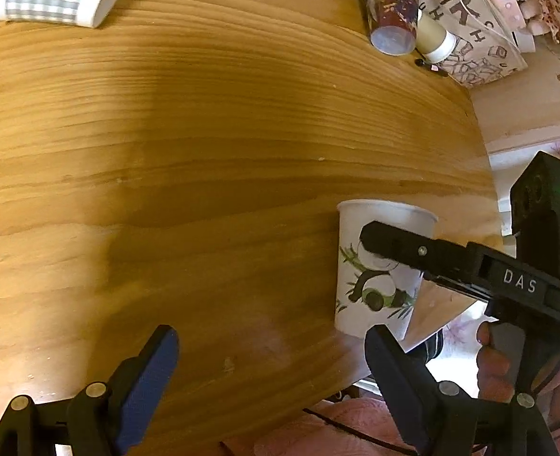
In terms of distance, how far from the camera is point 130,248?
142mm

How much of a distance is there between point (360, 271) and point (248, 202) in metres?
0.083

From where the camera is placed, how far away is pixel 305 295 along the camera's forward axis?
7.80 inches

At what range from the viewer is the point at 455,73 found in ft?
1.423

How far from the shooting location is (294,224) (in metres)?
0.201

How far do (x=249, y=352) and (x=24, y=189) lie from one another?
6.54 inches

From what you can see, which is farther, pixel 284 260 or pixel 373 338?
pixel 284 260

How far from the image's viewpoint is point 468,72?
0.423 metres

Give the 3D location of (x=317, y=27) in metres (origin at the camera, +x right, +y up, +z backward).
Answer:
(0.040, 0.208, -0.250)

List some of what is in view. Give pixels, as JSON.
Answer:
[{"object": "printed plastic cup", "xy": [392, 10]}, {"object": "paper bag", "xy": [478, 34]}]

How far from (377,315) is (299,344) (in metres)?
0.058

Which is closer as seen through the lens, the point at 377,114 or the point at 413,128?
the point at 377,114

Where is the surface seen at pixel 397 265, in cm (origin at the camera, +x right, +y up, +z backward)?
(7.1, -2.2, -16.7)

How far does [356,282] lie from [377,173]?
12.5 centimetres

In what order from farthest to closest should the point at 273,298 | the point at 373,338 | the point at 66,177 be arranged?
the point at 273,298
the point at 66,177
the point at 373,338

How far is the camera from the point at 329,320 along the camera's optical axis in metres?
0.207

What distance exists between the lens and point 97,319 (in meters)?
0.126

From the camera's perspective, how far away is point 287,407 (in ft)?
0.588
